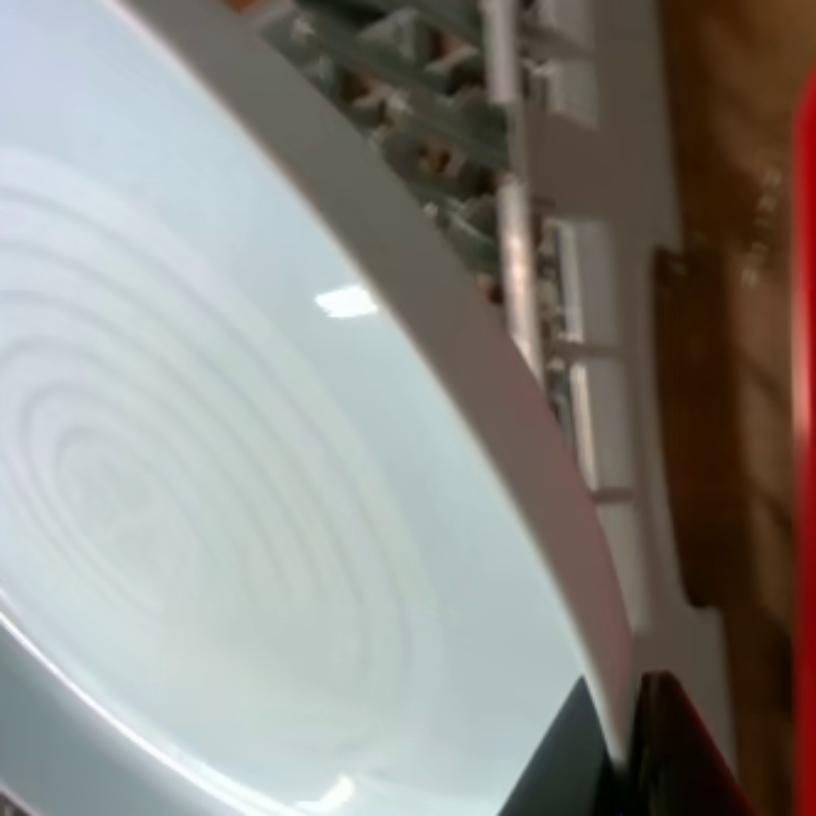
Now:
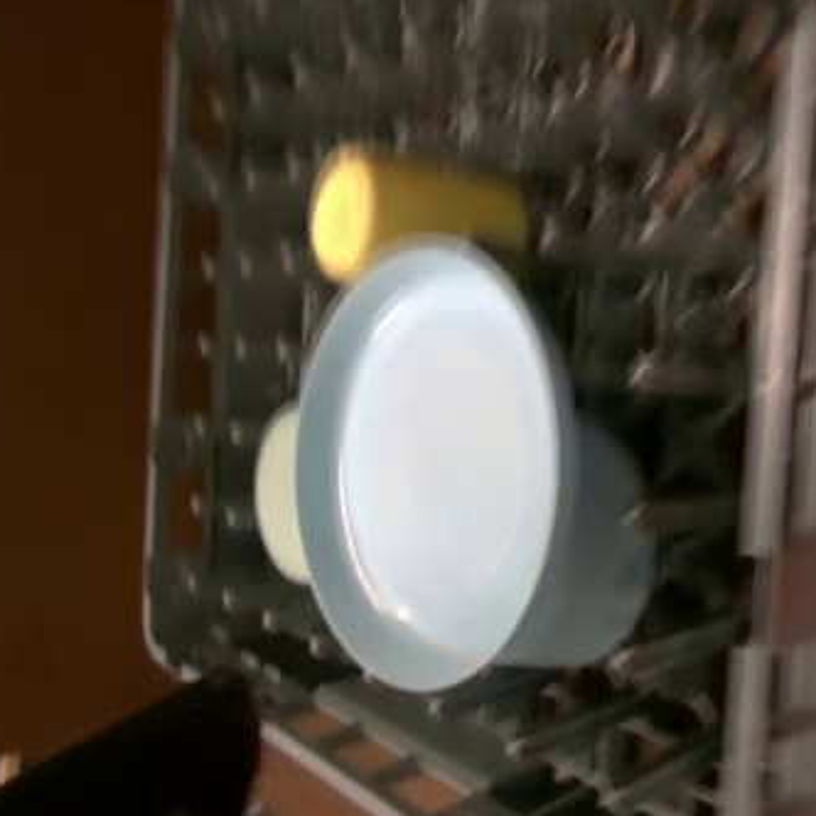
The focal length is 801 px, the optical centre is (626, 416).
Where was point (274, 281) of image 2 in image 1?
hidden
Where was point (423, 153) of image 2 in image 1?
hidden
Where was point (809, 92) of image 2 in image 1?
[525, 240]
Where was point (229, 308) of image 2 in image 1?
hidden
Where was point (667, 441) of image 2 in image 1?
hidden
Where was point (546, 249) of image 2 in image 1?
hidden
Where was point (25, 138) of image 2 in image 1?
out of view
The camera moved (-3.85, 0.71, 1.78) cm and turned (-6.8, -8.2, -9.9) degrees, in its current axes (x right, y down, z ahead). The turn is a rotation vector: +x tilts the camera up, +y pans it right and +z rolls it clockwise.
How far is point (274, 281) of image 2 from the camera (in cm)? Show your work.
Same point in image 1: hidden, so can't triangulate
Depth ≈ 59.0 cm
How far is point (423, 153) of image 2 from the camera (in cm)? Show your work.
Same point in image 1: hidden, so can't triangulate
Depth ≈ 48.6 cm
